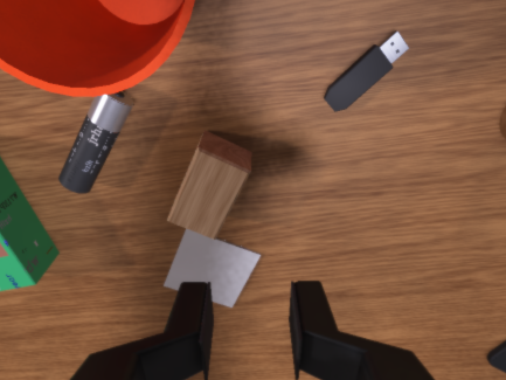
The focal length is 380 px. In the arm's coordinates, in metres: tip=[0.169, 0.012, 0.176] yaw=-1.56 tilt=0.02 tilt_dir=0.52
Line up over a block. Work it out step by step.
Block: pixel (210, 185)
Going straight down, the gripper lands at: (253, 156)
Offset right in the image ≈ -0.026 m
Offset up in the image ≈ -0.006 m
Image right, in the arm's axes = (cos(yaw), sin(yaw)) = (cos(-1.56), sin(-1.56)) = (0.011, -1.000)
Image up, in the arm's axes = (-sin(yaw), cos(yaw)) = (1.000, 0.011)
Move = offset right × image right + offset up × image up = -0.026 × (0.011, -1.000) + (-0.006) × (1.000, 0.011) = (-0.006, 0.026) m
Target = tip + move = (0.169, 0.012) + (-0.006, 0.026) = (0.163, 0.038) m
Length of the move = √((-0.006)² + 0.026²) = 0.027 m
Lined up before the move (within 0.02 m)? 0.027 ≥ 0.02, so no
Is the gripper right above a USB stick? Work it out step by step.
USB stick: pixel (365, 73)
Going straight down, the gripper lands at: (253, 156)
Offset right in the image ≈ 0.065 m
Offset up in the image ≈ 0.052 m
Image right, in the arm's axes = (cos(yaw), sin(yaw)) = (cos(-1.56), sin(-1.56)) = (0.011, -1.000)
Image up, in the arm's axes = (-sin(yaw), cos(yaw)) = (1.000, 0.011)
Move = offset right × image right + offset up × image up = 0.065 × (0.011, -1.000) + 0.052 × (1.000, 0.011) = (0.053, -0.064) m
Target = tip + move = (0.169, 0.012) + (0.053, -0.064) = (0.222, -0.052) m
Length of the move = √(0.053² + (-0.064)²) = 0.083 m
Lined up (within 0.02 m)? 0.083 ≥ 0.02, so no
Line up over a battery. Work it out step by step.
Battery: pixel (95, 140)
Going straight down, the gripper lands at: (253, 156)
Offset right in the image ≈ -0.095 m
Offset up in the image ≈ 0.018 m
Image right, in the arm's axes = (cos(yaw), sin(yaw)) = (cos(-1.56), sin(-1.56)) = (0.011, -1.000)
Image up, in the arm's axes = (-sin(yaw), cos(yaw)) = (1.000, 0.011)
Move = offset right × image right + offset up × image up = -0.095 × (0.011, -1.000) + 0.018 × (1.000, 0.011) = (0.017, 0.095) m
Target = tip + move = (0.169, 0.012) + (0.017, 0.095) = (0.186, 0.107) m
Length of the move = √(0.017² + 0.095²) = 0.097 m
Lined up before the move (within 0.02 m)? 0.097 ≥ 0.02, so no
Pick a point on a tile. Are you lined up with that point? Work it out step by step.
Tile: pixel (212, 266)
Going straight down, the gripper lands at: (253, 156)
Offset right in the image ≈ -0.034 m
Offset up in the image ≈ -0.091 m
Image right, in the arm's axes = (cos(yaw), sin(yaw)) = (cos(-1.56), sin(-1.56)) = (0.011, -1.000)
Image up, in the arm's axes = (-sin(yaw), cos(yaw)) = (1.000, 0.011)
Move = offset right × image right + offset up × image up = -0.034 × (0.011, -1.000) + (-0.091) × (1.000, 0.011) = (-0.091, 0.033) m
Target = tip + move = (0.169, 0.012) + (-0.091, 0.033) = (0.078, 0.045) m
Length of the move = √((-0.091)² + 0.033²) = 0.097 m
Lined up (within 0.02 m)? 0.097 ≥ 0.02, so no
